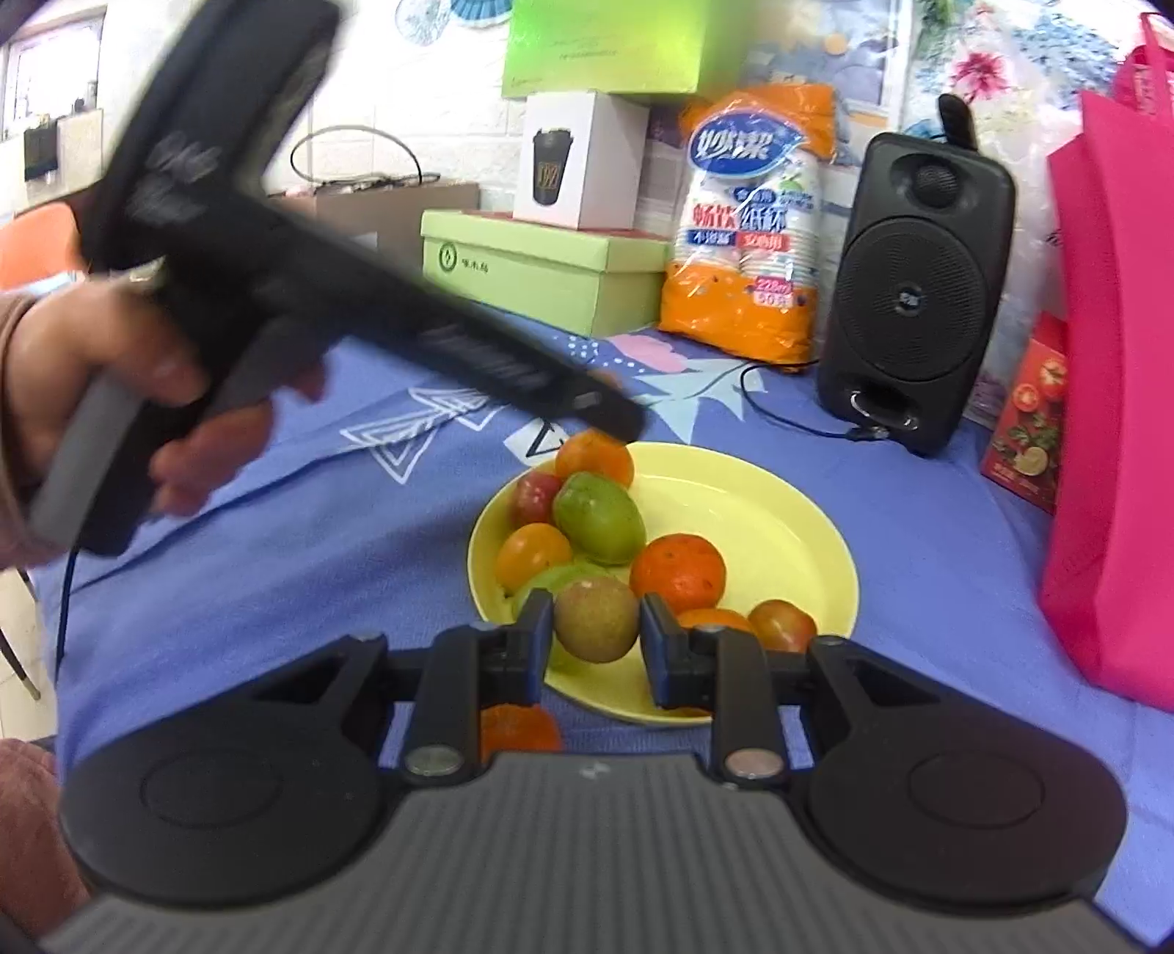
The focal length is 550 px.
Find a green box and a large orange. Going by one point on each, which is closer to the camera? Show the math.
Green box: at (585, 282), depth ≈ 48.0 cm
Large orange: at (682, 568), depth ≈ 21.9 cm
Depths: 21.9 < 48.0
Closer: large orange
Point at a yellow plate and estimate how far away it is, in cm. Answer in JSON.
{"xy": [780, 548], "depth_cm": 27.9}
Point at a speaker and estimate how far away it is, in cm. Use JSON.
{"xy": [927, 246], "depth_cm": 31.3}
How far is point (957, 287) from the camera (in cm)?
30.7
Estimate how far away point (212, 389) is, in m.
0.12
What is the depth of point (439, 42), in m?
0.70
